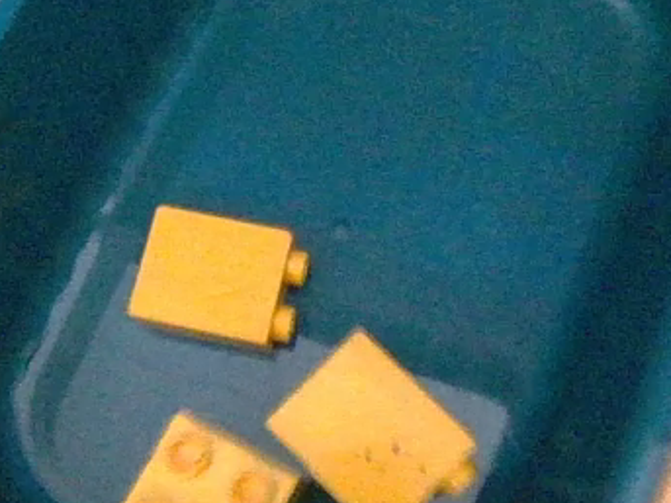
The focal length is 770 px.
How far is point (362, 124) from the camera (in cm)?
22.8
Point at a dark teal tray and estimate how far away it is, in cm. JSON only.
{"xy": [488, 61], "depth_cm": 23.0}
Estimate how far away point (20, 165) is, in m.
0.19
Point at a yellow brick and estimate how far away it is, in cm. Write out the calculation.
Pixel: (378, 443)
Edges: (311, 375), (431, 496)
Apparent size = √((431 − 311)² + (496 − 375)²) = 170 px
Actual size ≈ 3.9 cm
Depth = focal length × actual size ÷ apparent size = 770 × 3.9 ÷ 170 = 17.7 cm
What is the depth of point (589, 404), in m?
0.17
